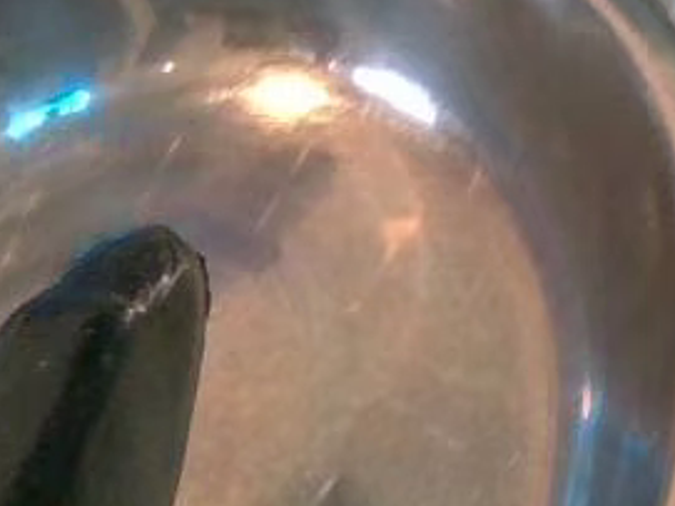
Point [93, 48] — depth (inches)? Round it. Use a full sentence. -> Point [93, 48] is at a depth of 7 inches.
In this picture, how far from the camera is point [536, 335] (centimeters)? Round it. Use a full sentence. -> The depth of point [536, 335] is 12 centimeters.
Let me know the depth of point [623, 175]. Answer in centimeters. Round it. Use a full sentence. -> Measured from the camera, point [623, 175] is 11 centimeters away.
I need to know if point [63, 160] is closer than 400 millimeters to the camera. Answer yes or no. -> yes
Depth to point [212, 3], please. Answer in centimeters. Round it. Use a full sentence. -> Seen from the camera, point [212, 3] lies at a depth of 16 centimeters.
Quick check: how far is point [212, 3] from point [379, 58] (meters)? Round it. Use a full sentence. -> Taking depth into account, point [212, 3] and point [379, 58] are 0.03 meters apart.
